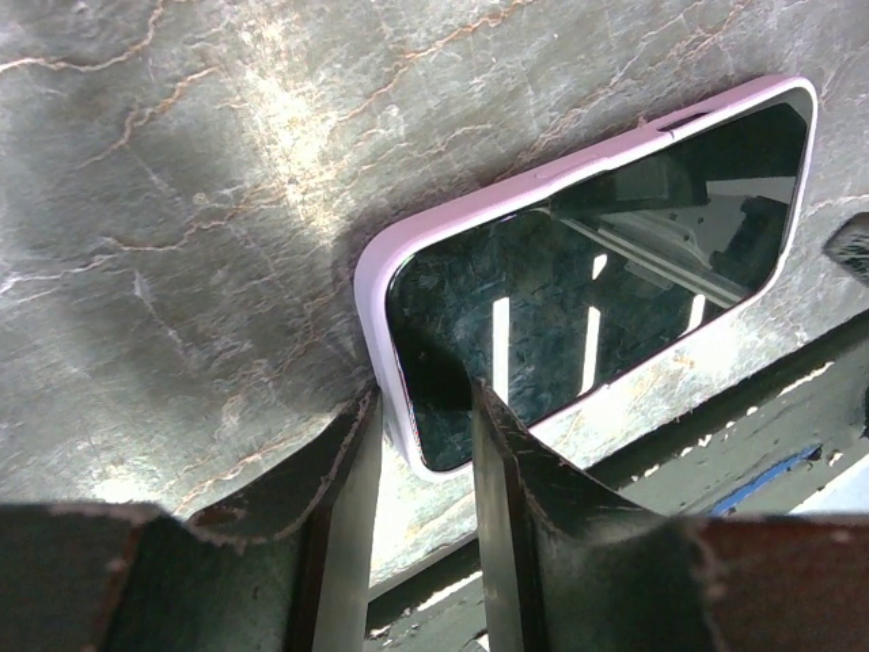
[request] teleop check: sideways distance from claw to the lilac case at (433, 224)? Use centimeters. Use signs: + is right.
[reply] 0.2
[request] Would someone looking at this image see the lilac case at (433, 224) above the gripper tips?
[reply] Yes
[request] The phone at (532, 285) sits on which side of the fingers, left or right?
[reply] right
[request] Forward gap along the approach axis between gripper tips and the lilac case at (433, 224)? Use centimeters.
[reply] 1.7
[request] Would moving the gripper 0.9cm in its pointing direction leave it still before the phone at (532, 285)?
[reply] Yes
